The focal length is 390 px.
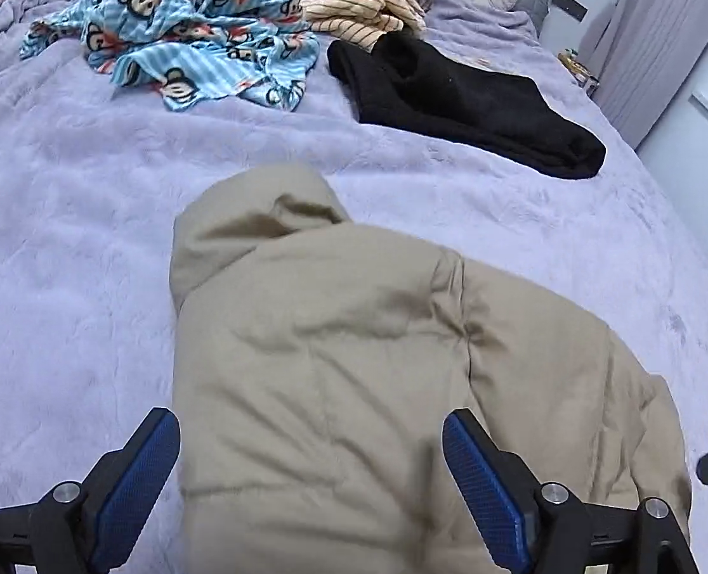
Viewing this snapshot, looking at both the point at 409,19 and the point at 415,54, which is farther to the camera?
the point at 409,19

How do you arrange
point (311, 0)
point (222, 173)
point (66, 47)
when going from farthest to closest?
point (311, 0) > point (66, 47) > point (222, 173)

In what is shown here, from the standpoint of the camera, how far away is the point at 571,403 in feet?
0.531

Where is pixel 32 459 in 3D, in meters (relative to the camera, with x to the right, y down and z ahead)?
(-0.195, 0.105, 0.164)

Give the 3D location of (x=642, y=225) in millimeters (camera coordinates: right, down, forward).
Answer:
(570, -128, 615)

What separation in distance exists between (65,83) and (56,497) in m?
0.563

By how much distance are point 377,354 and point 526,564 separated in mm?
116

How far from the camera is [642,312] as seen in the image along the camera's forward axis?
0.440 meters

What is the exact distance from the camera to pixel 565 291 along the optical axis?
15.82 inches

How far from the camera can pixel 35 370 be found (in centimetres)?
19.5

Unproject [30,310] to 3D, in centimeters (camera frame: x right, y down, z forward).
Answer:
(-23.4, 1.4, 21.7)

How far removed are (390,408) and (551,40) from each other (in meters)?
2.151

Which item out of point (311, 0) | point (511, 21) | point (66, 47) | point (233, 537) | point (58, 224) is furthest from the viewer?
point (511, 21)

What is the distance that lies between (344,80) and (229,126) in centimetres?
27.4

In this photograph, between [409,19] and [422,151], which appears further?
[409,19]

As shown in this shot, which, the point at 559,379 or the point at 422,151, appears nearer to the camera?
the point at 559,379

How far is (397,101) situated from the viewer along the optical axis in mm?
493

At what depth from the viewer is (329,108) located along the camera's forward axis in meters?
0.469

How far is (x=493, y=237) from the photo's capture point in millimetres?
418

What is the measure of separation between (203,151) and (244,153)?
41 millimetres

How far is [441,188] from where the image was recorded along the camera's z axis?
434mm

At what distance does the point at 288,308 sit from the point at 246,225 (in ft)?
0.217

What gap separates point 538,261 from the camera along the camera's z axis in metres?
0.418
